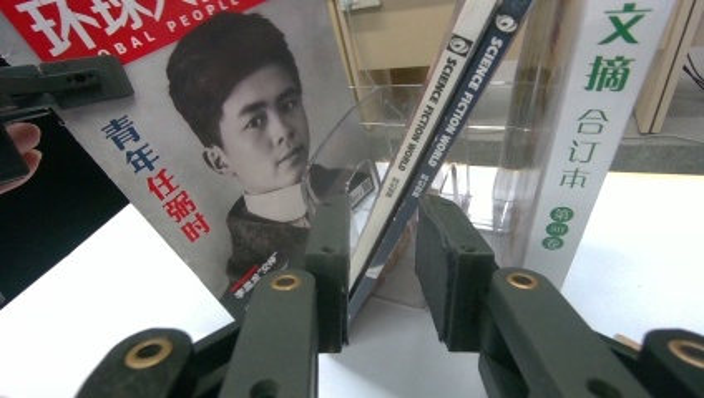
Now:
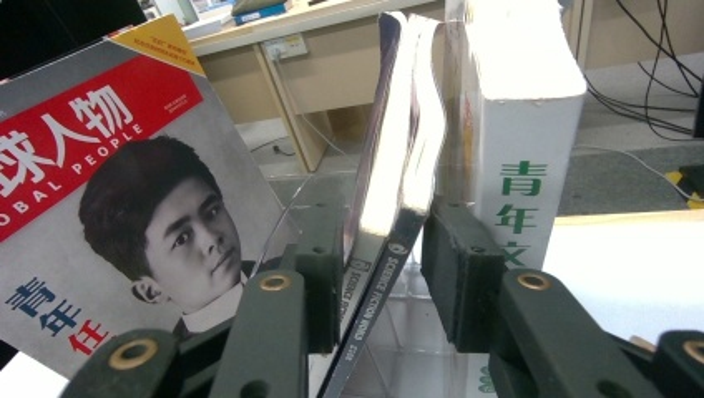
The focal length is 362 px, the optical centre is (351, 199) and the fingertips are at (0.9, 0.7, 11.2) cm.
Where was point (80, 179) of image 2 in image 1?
[172, 37]
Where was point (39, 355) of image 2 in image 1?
[122, 185]
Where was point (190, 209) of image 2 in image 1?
[268, 96]
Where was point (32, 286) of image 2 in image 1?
[122, 122]
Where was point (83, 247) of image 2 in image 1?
[167, 101]
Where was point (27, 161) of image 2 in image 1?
[130, 7]
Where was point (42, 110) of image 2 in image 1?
out of view
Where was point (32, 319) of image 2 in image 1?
[120, 152]
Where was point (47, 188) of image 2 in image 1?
[142, 37]
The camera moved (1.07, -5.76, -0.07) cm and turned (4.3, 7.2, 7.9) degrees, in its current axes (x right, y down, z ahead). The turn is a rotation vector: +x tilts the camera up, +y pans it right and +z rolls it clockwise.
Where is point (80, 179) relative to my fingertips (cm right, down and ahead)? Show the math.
In image 1: (172, 37)
Lens distortion: small
Corrected for the turn = (172, 37) rotated by (-4.3, -7.2, -7.9) degrees = (97, 88)
Parallax in y = 88 − 179 = -91 px
Pixels from centre = 88 − 199 = -111 px
Depth = (focal length × move down − pixels from centre × move ahead) / parallax = (362 × (-5.76) − (-111) × (-0.07)) / (-91) = (-2085.12 − 7.77) / (-91) = -2092.89 / (-91) = 23.0 cm
Right of the camera ≈ -17.4 cm
Down from the camera ≈ -1.3 cm
From the fingertips = (right, down, depth) − fingertips = (-17.4, -1.3, 23.0) − (0.9, 0.7, 11.2) = (-18.3, -2.0, 11.8) cm
Between the fingers? no
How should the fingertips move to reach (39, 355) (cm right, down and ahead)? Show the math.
In image 1: (122, 185)
Lens distortion: small
Corrected for the turn = (122, 185) rotated by (-4.3, -7.2, -7.9) degrees = (54, 250)
Parallax in y = 250 − 355 = -105 px
Pixels from centre = 250 − 199 = 51 px
Depth = (focal length × move down − pixels from centre × move ahead) / parallax = (362 × (-5.76) − 51 × (-0.07)) / (-105) = (-2085.12 − (-3.57)) / (-105) = -2081.55 / (-105) = 19.8 cm
Right of the camera ≈ -17.2 cm
Down from the camera ≈ 8.7 cm
From the fingertips = (right, down, depth) − fingertips = (-17.2, 8.7, 19.8) − (0.9, 0.7, 11.2) = (-18.1, 8.0, 8.6) cm
Between the fingers? no
